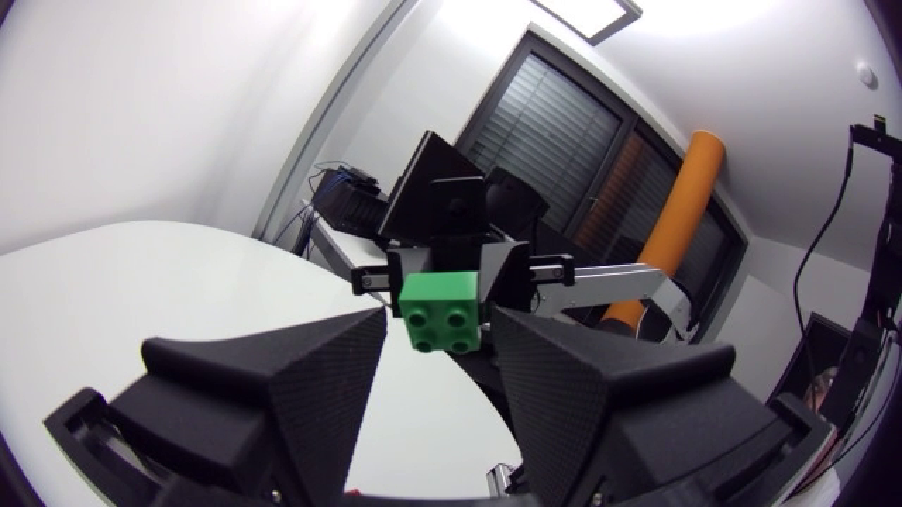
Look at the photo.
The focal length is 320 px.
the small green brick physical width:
1.2 inches
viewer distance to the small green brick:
5.0 inches
